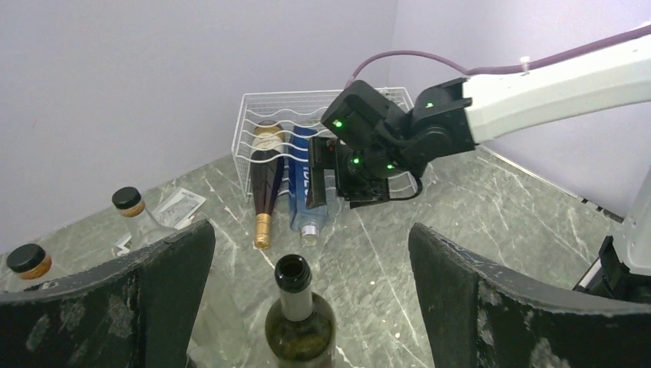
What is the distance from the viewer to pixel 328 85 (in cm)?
92.2

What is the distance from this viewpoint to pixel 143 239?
0.40 m

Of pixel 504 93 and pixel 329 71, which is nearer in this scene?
pixel 504 93

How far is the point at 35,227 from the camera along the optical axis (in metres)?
0.64

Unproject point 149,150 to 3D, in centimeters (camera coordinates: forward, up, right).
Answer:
(70.2, 7.6, -37.4)

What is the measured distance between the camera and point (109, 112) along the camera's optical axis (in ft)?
2.02

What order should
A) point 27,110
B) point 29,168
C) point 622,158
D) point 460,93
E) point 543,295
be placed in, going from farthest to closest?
point 622,158 > point 29,168 > point 27,110 > point 460,93 > point 543,295

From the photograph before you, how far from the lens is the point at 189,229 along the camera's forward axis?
12.4cm

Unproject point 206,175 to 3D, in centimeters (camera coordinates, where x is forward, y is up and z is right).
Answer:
(77.2, 2.4, -27.5)

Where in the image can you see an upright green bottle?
(295, 307)

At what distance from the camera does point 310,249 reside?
625mm

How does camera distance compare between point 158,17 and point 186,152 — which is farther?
point 186,152

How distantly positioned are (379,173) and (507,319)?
1.196 feet

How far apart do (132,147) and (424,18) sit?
30.54 inches

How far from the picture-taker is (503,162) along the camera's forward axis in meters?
0.79

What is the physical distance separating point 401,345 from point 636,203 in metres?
0.35

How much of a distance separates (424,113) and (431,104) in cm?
1.4

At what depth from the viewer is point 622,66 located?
276 mm
